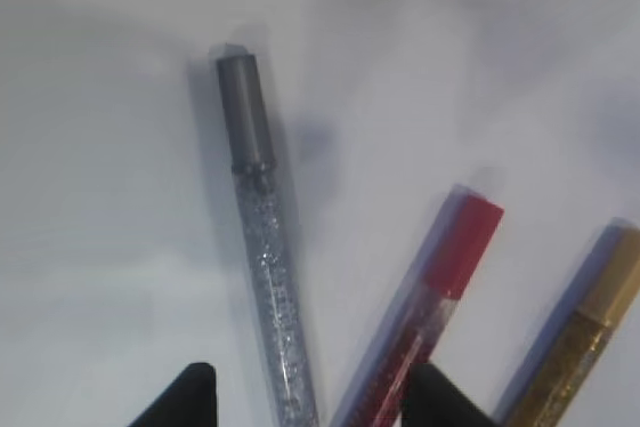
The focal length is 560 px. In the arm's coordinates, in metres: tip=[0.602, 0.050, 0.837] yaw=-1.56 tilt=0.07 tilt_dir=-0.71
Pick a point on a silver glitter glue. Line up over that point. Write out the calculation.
Silver glitter glue: pixel (267, 255)
Where the gripper would land: (300, 288)
Error right in the image ≈ -0.011 m
Error up in the image ≈ 0.012 m
Image right, in the arm's axes = (cos(yaw), sin(yaw)) = (cos(-1.56), sin(-1.56)) = (0.011, -1.000)
Image up, in the arm's axes = (-sin(yaw), cos(yaw)) = (1.000, 0.011)
Move = error right × image right + error up × image up = -0.011 × (0.011, -1.000) + 0.012 × (1.000, 0.011) = (0.012, 0.011) m
New position = tip + move = (0.602, 0.050) + (0.012, 0.011) = (0.614, 0.061) m
Length of the move = √(0.012² + 0.011²) = 0.016 m
Lined up to begin with (within 0.02 m)? 0.016 < 0.02, so yes
